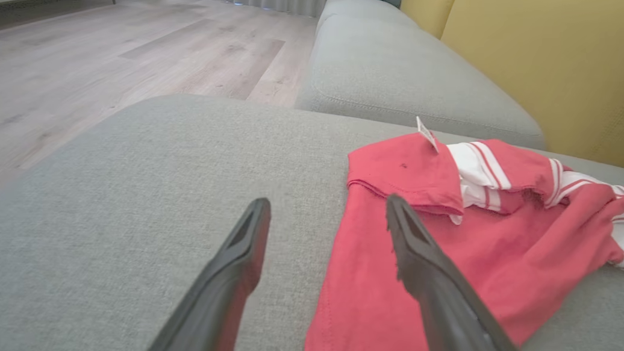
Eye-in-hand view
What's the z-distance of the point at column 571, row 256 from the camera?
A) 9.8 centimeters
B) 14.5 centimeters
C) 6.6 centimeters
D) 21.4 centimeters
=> D
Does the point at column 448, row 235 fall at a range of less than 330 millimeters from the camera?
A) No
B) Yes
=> B
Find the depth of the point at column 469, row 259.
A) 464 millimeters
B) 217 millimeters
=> B
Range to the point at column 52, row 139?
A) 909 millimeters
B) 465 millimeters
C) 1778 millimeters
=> A
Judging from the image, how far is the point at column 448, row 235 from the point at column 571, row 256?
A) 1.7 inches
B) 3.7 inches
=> B
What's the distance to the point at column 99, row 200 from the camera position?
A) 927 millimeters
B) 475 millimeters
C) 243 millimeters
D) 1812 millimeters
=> C
